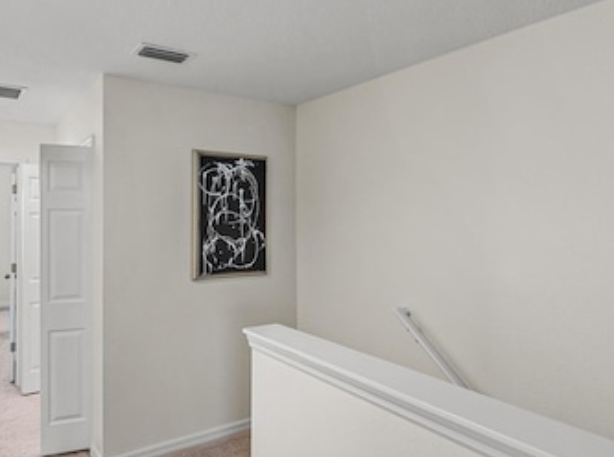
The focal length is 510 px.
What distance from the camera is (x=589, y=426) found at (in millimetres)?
2115

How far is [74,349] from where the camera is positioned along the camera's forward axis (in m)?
3.25

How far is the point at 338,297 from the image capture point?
3.50 meters

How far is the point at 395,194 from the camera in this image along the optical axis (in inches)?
120

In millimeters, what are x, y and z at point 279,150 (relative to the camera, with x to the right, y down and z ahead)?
(-211, -581, 3802)

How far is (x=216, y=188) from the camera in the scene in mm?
3445

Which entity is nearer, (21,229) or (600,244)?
(600,244)

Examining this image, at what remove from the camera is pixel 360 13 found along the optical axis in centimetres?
224

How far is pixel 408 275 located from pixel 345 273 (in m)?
0.58

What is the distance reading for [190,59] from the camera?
9.15ft

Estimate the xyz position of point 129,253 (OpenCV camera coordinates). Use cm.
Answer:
(-110, 16, 311)

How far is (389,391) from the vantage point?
1280mm

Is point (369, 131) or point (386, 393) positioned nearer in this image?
point (386, 393)

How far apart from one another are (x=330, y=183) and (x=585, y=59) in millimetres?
1771

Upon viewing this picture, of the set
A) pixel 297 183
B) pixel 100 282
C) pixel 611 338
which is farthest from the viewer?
pixel 297 183

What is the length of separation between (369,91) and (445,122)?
686 millimetres

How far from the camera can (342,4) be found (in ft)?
7.02

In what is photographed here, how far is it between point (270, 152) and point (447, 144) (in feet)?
4.75

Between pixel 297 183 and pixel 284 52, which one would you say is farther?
pixel 297 183

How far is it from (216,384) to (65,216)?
1505mm

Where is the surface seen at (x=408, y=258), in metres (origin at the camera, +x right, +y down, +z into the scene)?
(0.59, 0.18, 2.97)

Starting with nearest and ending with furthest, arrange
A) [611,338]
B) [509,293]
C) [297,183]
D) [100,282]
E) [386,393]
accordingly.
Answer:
[386,393], [611,338], [509,293], [100,282], [297,183]

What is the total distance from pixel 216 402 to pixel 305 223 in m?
1.43
